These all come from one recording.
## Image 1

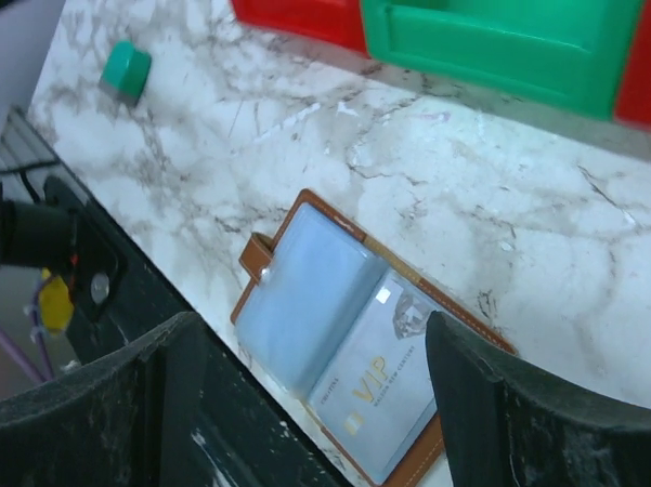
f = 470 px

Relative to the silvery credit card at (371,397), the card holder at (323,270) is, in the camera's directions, 1.0 in to the left, 2.6 in up and 0.7 in forward.
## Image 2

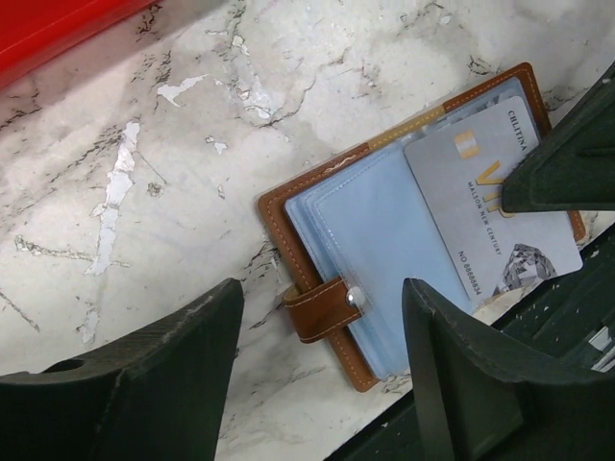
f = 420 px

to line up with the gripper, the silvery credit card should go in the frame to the left.
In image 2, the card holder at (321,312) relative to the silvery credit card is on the left.
